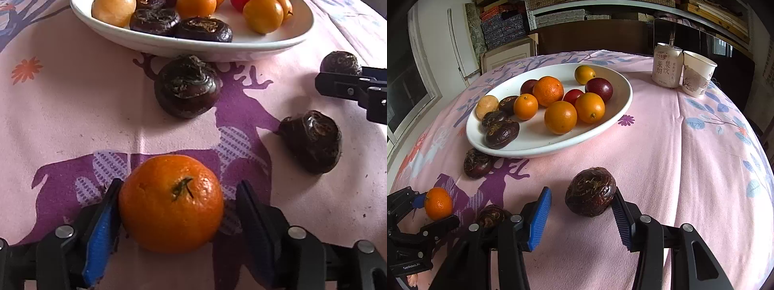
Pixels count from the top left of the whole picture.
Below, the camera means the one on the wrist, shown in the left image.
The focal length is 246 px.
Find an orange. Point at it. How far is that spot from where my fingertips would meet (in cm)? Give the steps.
Where the fingertips would meet: at (180, 189), depth ≈ 13.1 cm
Orange: at (171, 203), depth ≈ 9.0 cm
Forward = object depth - fingertip depth = 9.0 - 13.1 = -4.1 cm
Right of the fingertips ≈ -0.3 cm
Down from the fingertips ≈ -0.5 cm
Straight-line distance = √(forward² + right² + down²) = √((-4.1)² + (-0.3)² + (-0.5)²) = 4.1 cm
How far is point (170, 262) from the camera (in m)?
0.103
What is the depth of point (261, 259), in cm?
7.4
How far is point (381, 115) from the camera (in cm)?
10.4
